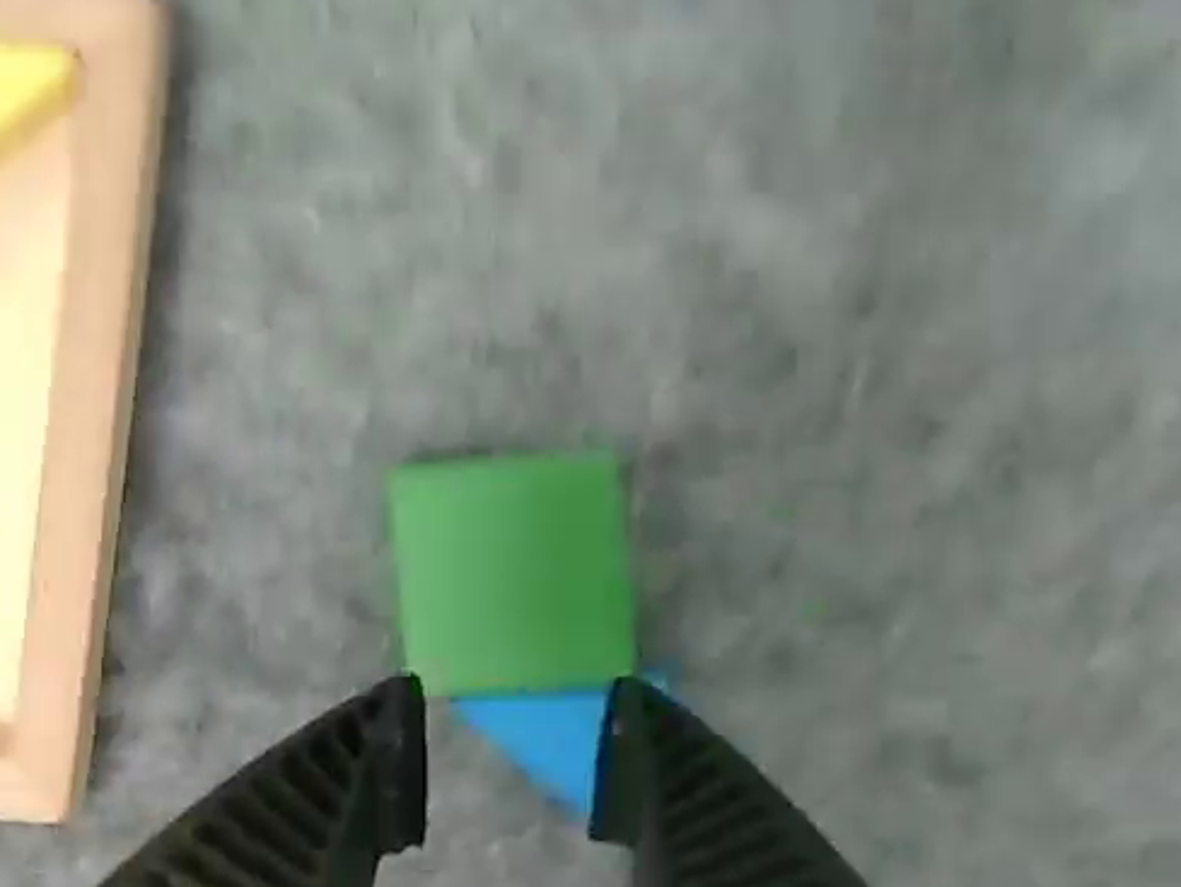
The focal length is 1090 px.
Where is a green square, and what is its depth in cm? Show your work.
Location: (513, 571)
Endpoints: (504, 457), (522, 691)
Size in the image = sqrt((522 - 504)**2 + (691 - 457)**2) = 235 px
Real size ~ 3.6 cm
Distance = focal length * real size / size in the image = 1090 * 3.6 / 235 = 16.7 cm
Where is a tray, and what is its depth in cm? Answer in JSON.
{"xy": [90, 443], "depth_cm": 16.3}
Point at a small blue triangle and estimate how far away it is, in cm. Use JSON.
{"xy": [539, 735], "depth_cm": 17.1}
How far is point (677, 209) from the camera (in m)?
0.18
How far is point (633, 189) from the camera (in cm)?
17.6
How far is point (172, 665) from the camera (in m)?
0.18
